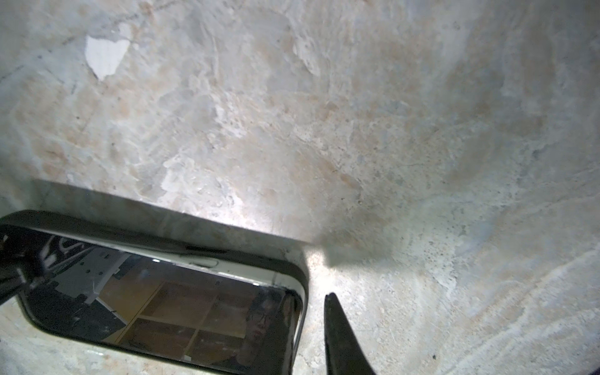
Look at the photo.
**Question:** What's the z-distance of the spot at (172, 360) from the camera?
1: 116 mm
2: 1199 mm
3: 551 mm
4: 253 mm
**Answer:** 1

**Question:** How far is the spot at (444, 158) from me, looking through this camera?
1: 181 mm
2: 92 mm
**Answer:** 2

**Question:** I'd like the distance from the camera to the spot at (145, 206).
1: 106 mm
2: 55 mm
**Answer:** 1

**Question:** Find the distance between the spot at (259, 271) and the camera.
1: 255 mm
2: 99 mm
3: 411 mm
4: 159 mm
**Answer:** 2

**Question:** What's the z-distance of the spot at (74, 297) from the camera?
1: 158 mm
2: 107 mm
3: 233 mm
**Answer:** 2

**Question:** Range to the spot at (441, 138)?
1: 90 mm
2: 51 mm
**Answer:** 1

**Question:** Can you tell how far the spot at (390, 201) is from the camera?
1: 98 mm
2: 56 mm
**Answer:** 1

**Question:** Can you measure the spot at (74, 297) to the spot at (172, 360)?
1: 13 mm
2: 123 mm
3: 58 mm
4: 27 mm
**Answer:** 3

